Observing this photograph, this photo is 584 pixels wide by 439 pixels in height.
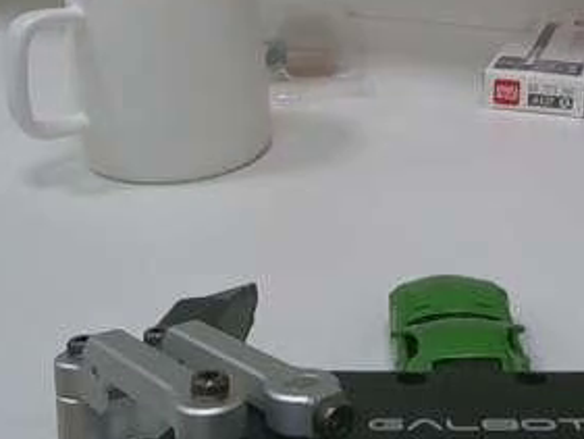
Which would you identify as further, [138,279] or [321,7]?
[321,7]

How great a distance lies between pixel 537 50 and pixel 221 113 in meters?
0.210

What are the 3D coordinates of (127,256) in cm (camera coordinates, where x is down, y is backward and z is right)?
(1.3, -32.4, -6.1)

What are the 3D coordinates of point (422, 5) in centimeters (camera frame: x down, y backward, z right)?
(-17.2, -63.3, 10.4)

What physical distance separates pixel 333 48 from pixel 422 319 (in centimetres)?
32.1

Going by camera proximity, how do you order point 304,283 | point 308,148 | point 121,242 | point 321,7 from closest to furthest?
point 304,283 < point 121,242 < point 308,148 < point 321,7

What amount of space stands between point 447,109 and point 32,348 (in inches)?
10.53

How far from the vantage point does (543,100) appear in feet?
1.426

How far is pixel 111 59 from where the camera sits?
13.98 inches

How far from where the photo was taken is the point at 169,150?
1.215 feet

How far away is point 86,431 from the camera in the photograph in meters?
0.182

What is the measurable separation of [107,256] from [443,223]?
0.132 m

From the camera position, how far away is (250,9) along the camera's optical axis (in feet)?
1.229

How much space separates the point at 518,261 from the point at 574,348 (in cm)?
5.5

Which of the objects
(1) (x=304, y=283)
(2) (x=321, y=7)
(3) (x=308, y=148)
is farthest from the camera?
(2) (x=321, y=7)

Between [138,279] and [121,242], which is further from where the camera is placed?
[121,242]

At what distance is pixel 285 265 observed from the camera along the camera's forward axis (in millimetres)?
309

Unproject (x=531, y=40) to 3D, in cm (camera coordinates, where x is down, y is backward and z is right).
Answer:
(-11.3, -49.6, 15.2)

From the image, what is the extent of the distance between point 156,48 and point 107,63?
0.074 ft

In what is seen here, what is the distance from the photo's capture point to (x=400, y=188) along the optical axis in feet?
1.193

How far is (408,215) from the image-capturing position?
0.340 meters

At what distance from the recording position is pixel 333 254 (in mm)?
315
